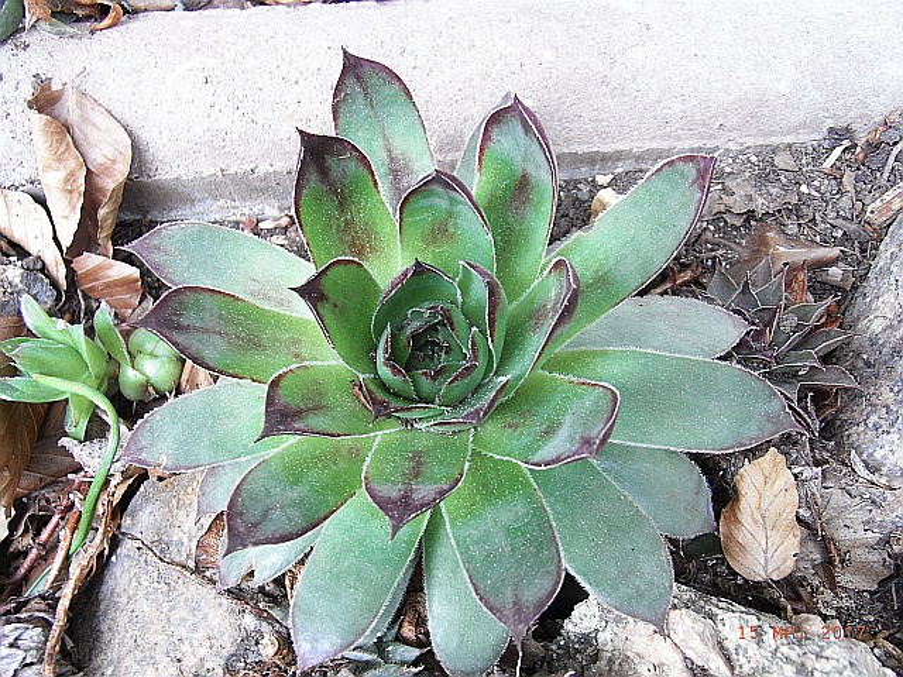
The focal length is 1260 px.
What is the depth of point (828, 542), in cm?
37.7
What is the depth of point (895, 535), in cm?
37.3
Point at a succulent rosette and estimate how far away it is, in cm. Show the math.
Position in the image: (447, 381)
Opposite edges: (143, 325), (792, 426)
Size in pixels = sqrt((792 - 143)^2 + (426 - 325)^2) = 657 px
Actual size ≈ 17.0 cm
Depth = focal length * actual size / size in pixels = 1260 * 17.0 / 657 = 32.6 cm
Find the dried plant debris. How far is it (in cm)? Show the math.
Position in the image: (79, 167)
Opposite edges: (64, 86), (96, 253)
Size in pixels = sqrt((96 - 64)^2 + (253 - 86)^2) = 170 px
Actual size ≈ 5.7 cm
Depth = focal length * actual size / size in pixels = 1260 * 5.7 / 170 = 42.2 cm
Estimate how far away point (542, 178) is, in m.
0.327
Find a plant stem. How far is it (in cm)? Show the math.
Position in the image: (105, 461)
Opposite edges: (76, 552), (88, 388)
Size in pixels = sqrt((88 - 76)^2 + (552 - 388)^2) = 164 px
Actual size ≈ 5.2 cm
Depth = focal length * actual size / size in pixels = 1260 * 5.2 / 164 = 40.0 cm
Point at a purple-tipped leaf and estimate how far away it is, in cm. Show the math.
Position in the image: (682, 398)
Opposite edges: (543, 367), (797, 429)
Size in pixels = sqrt((797 - 543)^2 + (429 - 367)^2) = 261 px
Actual size ≈ 6.8 cm
Depth = focal length * actual size / size in pixels = 1260 * 6.8 / 261 = 32.8 cm
